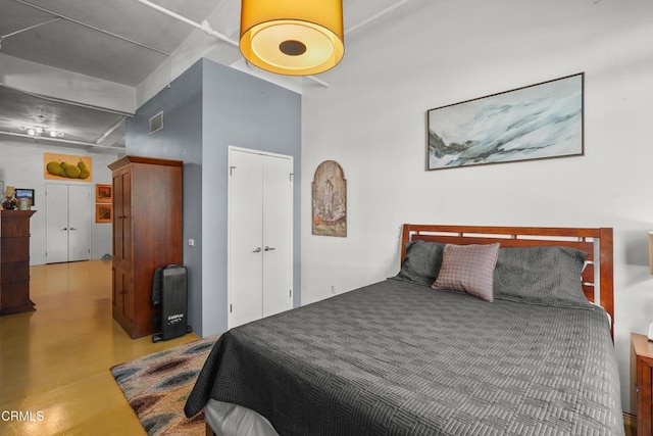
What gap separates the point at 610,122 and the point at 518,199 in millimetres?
759

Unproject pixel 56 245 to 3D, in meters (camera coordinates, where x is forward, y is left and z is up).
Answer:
(8.41, 7.39, -0.75)

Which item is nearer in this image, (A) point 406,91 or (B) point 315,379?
(B) point 315,379

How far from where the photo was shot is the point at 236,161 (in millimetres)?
3750

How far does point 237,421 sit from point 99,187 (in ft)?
33.0

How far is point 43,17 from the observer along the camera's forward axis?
3.33 m

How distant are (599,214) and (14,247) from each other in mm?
6859

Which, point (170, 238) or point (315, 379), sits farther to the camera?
point (170, 238)

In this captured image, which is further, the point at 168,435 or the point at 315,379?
the point at 168,435

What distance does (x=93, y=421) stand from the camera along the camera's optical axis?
213 centimetres

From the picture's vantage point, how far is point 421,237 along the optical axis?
3.08 metres

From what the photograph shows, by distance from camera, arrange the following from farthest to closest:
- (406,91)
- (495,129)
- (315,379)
(406,91), (495,129), (315,379)

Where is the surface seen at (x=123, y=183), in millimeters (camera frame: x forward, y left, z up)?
(3723, 2457, 421)

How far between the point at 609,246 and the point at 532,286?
58 centimetres

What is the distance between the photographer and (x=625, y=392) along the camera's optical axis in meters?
2.11

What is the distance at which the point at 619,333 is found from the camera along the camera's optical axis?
2.12 m

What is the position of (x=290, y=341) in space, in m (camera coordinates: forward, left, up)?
(1.53, 0.18, -0.61)

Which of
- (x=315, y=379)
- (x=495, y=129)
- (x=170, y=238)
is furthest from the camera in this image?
(x=170, y=238)

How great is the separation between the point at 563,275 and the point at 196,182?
11.7 ft

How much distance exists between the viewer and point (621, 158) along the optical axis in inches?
82.7

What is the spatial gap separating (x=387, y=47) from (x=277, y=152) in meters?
1.86

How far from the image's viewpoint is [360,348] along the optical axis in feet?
4.80

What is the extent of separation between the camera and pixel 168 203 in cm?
376
